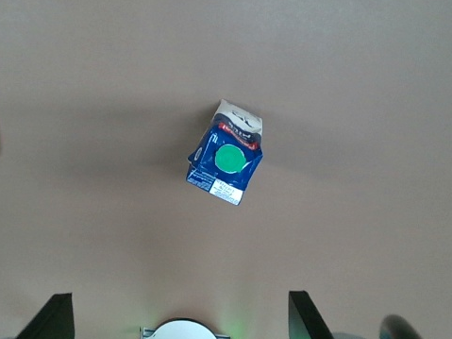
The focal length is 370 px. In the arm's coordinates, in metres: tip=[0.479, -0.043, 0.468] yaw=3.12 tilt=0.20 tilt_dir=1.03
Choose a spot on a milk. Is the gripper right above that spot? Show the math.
Milk: pixel (226, 163)
Spot straight below the gripper: (216, 147)
Gap right in the image ≈ 0.011 m
Gap up in the image ≈ -0.017 m
Image right, in the arm's axes = (cos(yaw), sin(yaw)) = (cos(3.12), sin(3.12)) = (-1.000, 0.022)
Image up, in the arm's axes = (-sin(yaw), cos(yaw)) = (-0.022, -1.000)
Move = gap right × image right + gap up × image up = 0.011 × (-1.000, 0.022) + (-0.017) × (-0.022, -1.000) = (-0.011, 0.017) m
Target = tip + move = (0.479, -0.043) + (-0.011, 0.017) = (0.468, -0.026) m
Length of the move = √((-0.011)² + 0.017²) = 0.02025 m
Lined up (within 0.02 m)? 0.02025 ≥ 0.02, so no
